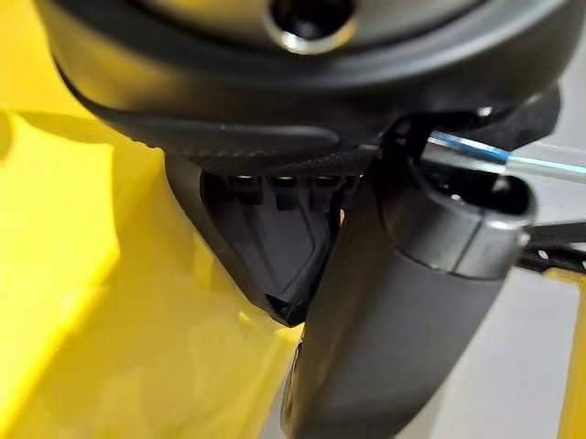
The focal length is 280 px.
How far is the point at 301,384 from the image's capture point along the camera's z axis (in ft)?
0.289

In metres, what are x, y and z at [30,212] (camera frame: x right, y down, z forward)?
(-0.100, -0.006, 0.100)

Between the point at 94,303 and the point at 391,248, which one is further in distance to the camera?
the point at 94,303

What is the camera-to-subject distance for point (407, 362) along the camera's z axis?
67mm

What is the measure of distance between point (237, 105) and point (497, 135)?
0.049 meters

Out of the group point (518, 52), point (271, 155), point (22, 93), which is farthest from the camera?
point (22, 93)

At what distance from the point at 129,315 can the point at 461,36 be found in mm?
150

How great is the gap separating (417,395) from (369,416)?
0.69 inches

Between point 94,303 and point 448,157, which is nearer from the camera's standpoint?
point 448,157

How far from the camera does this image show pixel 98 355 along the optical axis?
4.72 inches

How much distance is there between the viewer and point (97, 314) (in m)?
0.115

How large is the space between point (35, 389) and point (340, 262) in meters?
0.120

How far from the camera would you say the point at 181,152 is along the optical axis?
6.3 centimetres

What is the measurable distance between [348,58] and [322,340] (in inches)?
2.62

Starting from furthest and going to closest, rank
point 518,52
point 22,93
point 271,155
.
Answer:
point 22,93 → point 271,155 → point 518,52

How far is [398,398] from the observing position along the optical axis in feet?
0.244

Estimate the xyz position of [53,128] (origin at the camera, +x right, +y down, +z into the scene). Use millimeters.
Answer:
(-92, -37, 100)

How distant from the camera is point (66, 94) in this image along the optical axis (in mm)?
98

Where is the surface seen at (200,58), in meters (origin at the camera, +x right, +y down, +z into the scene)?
(-0.016, -0.025, 0.041)

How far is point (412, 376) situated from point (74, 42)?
0.309ft

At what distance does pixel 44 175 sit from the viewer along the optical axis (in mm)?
101

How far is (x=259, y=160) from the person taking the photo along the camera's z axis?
0.067m

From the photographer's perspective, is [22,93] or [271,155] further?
[22,93]
